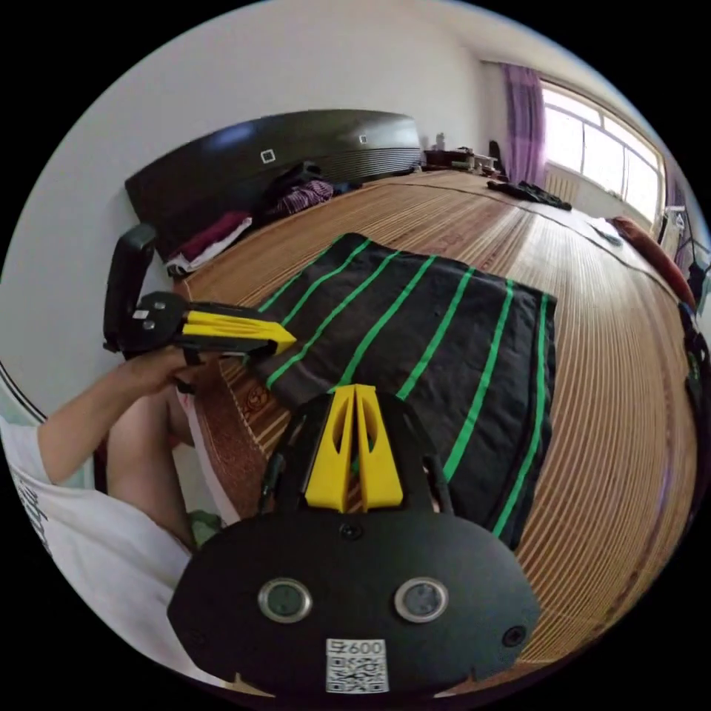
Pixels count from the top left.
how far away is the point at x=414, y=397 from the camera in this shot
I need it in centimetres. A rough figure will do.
18

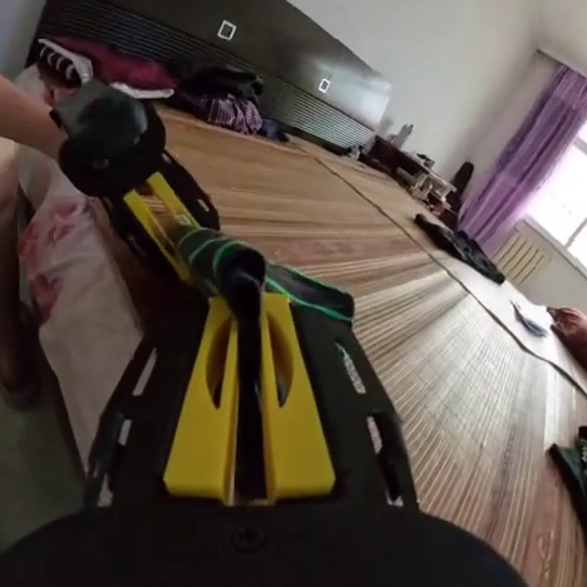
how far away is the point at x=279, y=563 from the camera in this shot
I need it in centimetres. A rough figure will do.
4

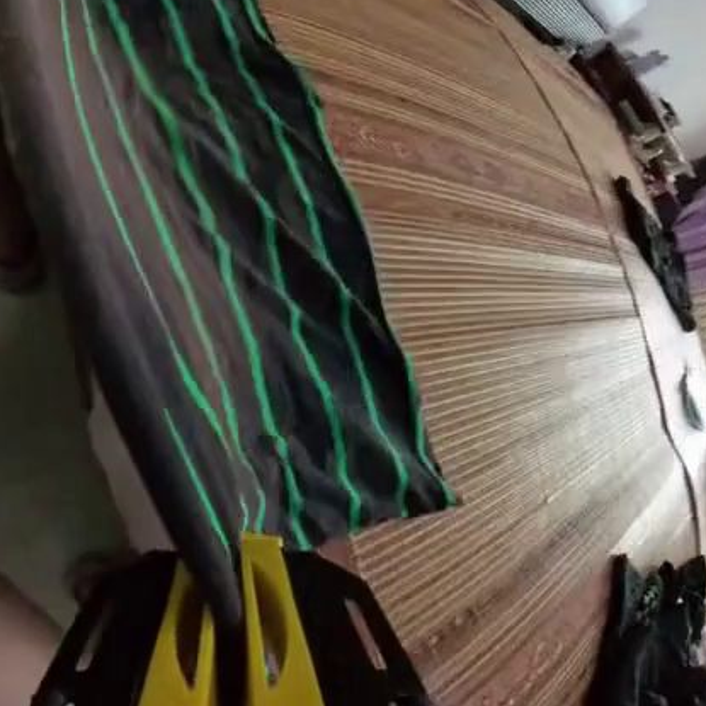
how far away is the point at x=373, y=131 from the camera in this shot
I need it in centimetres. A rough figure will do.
61

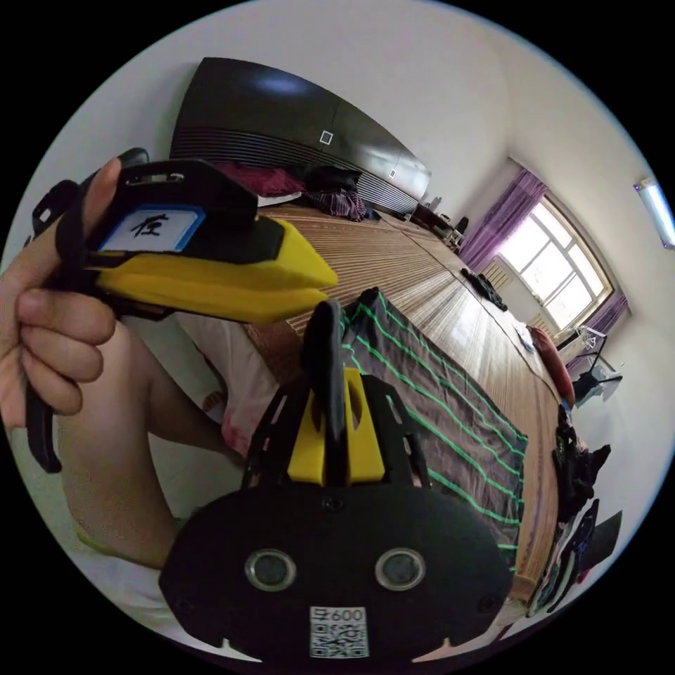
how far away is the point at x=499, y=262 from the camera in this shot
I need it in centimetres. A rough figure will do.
305

